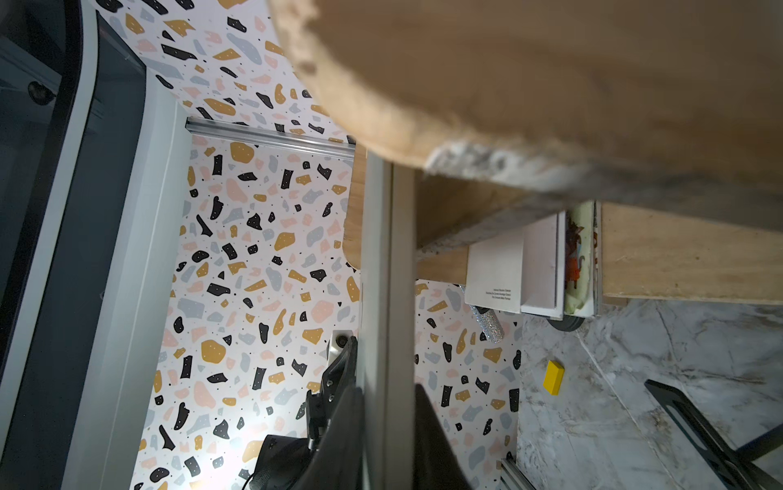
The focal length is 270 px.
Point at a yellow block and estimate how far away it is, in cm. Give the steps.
Position in the image: (553, 378)
Edges: (549, 392), (557, 362)
Size in the image = √((557 − 549)² + (392 − 362)²) = 31 px
True size ≈ 6.4 cm
Distance = focal length × true size ÷ size in the image = 270 × 6.4 ÷ 31 = 55.7 cm
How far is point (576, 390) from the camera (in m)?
0.538
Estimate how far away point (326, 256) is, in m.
0.770
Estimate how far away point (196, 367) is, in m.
0.715
